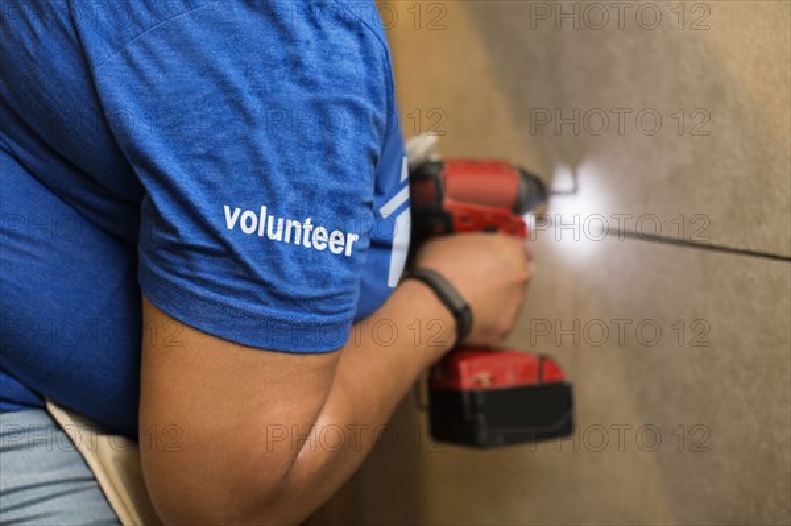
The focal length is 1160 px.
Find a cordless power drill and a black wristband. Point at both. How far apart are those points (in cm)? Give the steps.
Cordless power drill: pixel (487, 373), depth ≈ 91.0 cm
Black wristband: pixel (446, 299), depth ≈ 86.9 cm
Offset across the image ≈ 6.8 cm
Depth offset = 91.0 - 86.9 = 4.1 cm
Total distance = √(offset across the image² + depth offset²) = √(6.8² + 4.1²) = 7.9 cm
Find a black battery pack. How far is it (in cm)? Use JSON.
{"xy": [501, 414], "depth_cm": 90.5}
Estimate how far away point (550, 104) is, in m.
1.059
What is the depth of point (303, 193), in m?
0.646
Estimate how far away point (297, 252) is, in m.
0.651
